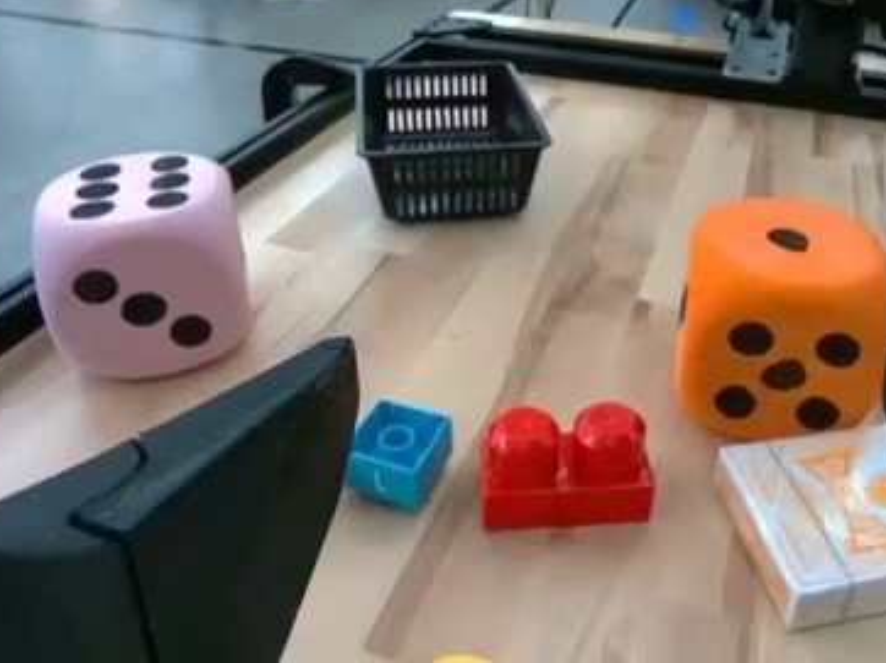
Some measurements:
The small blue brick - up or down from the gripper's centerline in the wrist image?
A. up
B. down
B
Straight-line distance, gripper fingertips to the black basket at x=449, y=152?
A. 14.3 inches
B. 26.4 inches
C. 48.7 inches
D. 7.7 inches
A
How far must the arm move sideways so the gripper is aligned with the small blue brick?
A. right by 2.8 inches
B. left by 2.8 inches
B
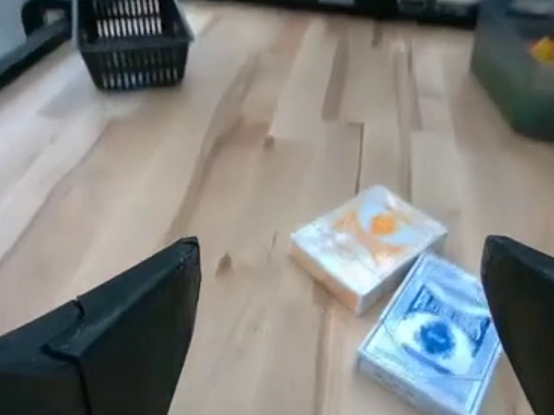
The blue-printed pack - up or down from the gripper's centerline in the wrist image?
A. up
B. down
B
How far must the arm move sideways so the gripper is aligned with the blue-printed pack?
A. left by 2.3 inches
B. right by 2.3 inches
B
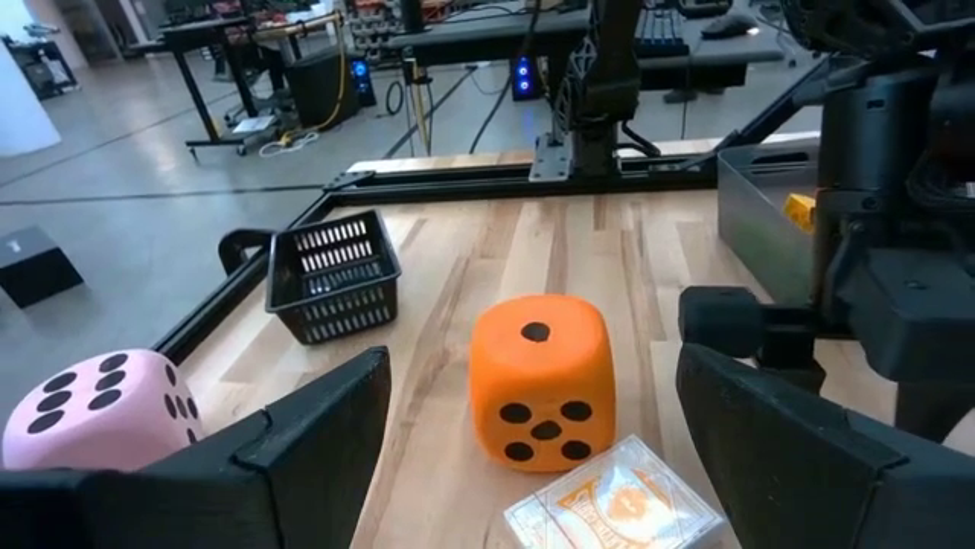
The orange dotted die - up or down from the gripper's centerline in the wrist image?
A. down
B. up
A
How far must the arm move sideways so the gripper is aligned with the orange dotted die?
right by 0.6 inches
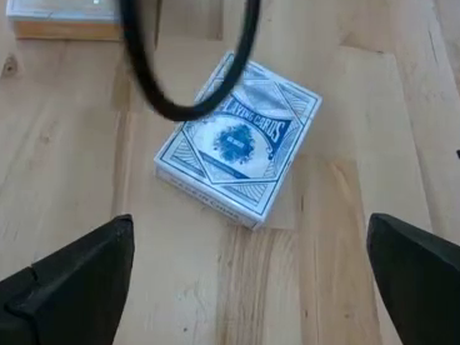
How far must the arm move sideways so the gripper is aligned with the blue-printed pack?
left by 0.2 inches
